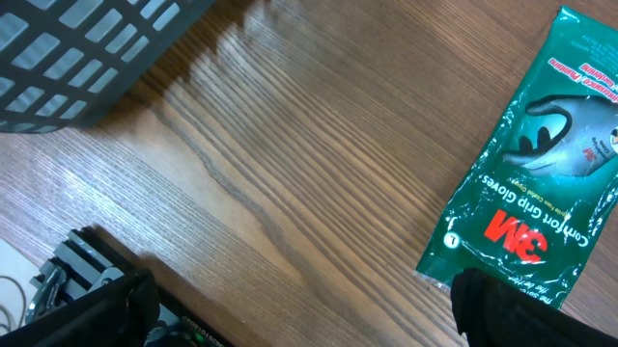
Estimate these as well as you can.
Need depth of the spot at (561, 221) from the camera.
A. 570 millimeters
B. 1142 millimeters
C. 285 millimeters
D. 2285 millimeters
C
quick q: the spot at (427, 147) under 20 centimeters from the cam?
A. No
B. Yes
A
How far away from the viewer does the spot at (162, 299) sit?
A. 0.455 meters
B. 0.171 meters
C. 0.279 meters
C
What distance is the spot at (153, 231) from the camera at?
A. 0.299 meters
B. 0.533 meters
A
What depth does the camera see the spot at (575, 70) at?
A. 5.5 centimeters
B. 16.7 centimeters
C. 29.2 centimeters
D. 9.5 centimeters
C
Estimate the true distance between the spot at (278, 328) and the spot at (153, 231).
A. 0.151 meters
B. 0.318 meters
A
